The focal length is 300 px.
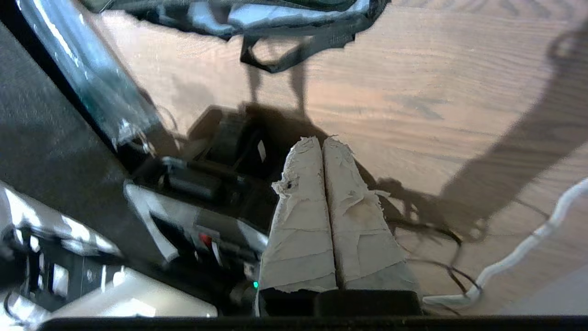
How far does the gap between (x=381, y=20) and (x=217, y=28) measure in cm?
21.7

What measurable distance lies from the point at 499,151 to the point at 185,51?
58.5 centimetres

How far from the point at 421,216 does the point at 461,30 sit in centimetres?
44.9

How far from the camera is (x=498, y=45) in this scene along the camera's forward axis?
1.192 ft

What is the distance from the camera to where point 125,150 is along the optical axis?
34.15 inches

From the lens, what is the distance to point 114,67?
0.67m

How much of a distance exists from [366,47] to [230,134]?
0.28 meters

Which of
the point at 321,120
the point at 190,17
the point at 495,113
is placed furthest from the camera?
the point at 321,120

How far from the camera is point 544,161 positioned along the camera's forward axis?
467 mm

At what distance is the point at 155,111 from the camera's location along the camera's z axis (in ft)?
2.52

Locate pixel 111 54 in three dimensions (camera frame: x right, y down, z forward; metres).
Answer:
(-0.411, -0.250, 0.650)

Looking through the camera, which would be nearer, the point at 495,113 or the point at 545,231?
the point at 495,113

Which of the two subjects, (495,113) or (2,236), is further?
(2,236)

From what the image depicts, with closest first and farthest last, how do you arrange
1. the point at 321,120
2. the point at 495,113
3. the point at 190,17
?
1. the point at 190,17
2. the point at 495,113
3. the point at 321,120

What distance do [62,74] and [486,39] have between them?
32.41 inches

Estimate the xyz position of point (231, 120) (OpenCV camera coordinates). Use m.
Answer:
(-0.126, -0.090, 0.574)

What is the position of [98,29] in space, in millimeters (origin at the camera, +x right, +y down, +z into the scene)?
(-413, -287, 609)

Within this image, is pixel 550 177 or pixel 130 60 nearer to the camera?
pixel 550 177

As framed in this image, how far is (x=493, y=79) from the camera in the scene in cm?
39.7

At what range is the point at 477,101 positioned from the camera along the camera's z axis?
0.43m

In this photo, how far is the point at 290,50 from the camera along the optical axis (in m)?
0.47

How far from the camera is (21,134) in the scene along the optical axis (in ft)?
2.02

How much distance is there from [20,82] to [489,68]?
84.2cm
